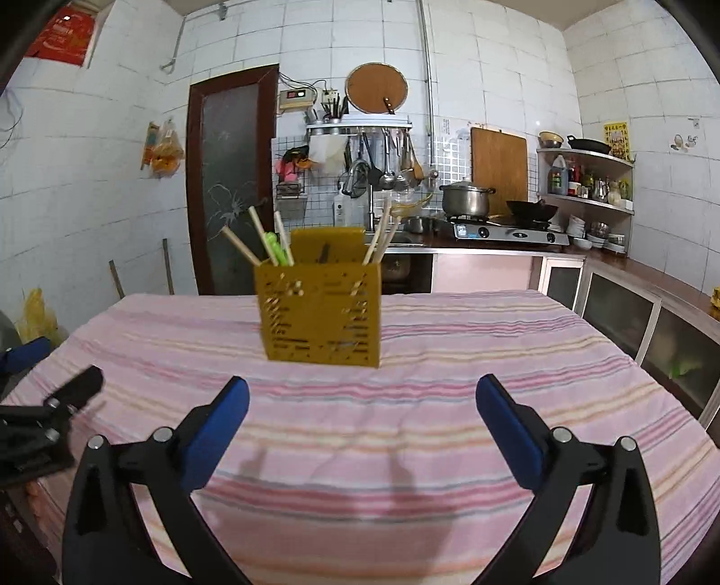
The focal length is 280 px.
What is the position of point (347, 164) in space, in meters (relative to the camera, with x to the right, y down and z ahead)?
(-0.078, -0.727, 1.423)

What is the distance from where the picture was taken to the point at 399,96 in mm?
1336

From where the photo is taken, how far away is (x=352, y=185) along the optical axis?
143.0cm

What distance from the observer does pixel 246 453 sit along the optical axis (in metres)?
0.197

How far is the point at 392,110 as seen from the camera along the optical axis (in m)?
1.367

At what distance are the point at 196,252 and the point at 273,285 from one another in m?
1.699

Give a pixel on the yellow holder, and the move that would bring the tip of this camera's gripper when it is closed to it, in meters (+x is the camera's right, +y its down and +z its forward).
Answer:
(318, 306), offset (-0.050, -0.024, 0.189)

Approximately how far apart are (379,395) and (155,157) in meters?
1.946

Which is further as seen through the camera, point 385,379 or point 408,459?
point 385,379

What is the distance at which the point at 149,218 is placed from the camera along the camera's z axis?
138.4 centimetres

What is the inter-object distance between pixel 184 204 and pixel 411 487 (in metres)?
1.974

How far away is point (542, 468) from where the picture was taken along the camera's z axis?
5.3 centimetres

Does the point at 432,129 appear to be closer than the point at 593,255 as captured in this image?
No

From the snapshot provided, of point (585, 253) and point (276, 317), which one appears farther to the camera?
point (585, 253)

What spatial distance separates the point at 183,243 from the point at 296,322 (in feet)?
5.783

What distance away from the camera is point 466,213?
1215 millimetres

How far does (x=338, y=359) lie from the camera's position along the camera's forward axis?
33.6 cm

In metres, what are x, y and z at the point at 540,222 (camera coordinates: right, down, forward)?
(0.962, -0.393, 1.230)
